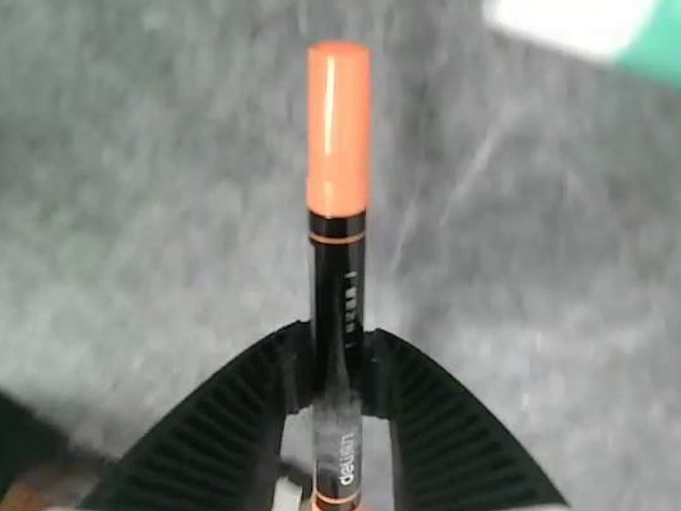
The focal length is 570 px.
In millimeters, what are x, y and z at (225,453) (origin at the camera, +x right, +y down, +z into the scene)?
(-18, 31, 91)

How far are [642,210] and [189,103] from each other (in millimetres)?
103

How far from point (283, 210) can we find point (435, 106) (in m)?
0.04

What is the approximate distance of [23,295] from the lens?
161 millimetres

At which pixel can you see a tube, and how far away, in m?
(647, 22), 0.088 m

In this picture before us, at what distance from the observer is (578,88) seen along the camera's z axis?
0.11 m

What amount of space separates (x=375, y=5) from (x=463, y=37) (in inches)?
0.70

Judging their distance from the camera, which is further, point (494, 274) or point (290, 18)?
point (494, 274)

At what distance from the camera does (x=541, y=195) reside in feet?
0.42

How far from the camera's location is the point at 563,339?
15.3 centimetres

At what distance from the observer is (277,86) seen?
11.9 centimetres

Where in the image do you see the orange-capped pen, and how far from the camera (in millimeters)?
(338, 189), 90 millimeters

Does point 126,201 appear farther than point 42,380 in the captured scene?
No

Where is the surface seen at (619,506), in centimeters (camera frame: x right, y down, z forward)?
(9.6, 8.7, 19.4)

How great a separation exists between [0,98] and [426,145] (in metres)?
0.09

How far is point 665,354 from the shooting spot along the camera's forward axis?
0.15 meters

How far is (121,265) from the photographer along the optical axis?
0.15 metres

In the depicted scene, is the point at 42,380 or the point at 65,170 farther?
the point at 42,380

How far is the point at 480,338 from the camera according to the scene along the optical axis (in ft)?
0.51
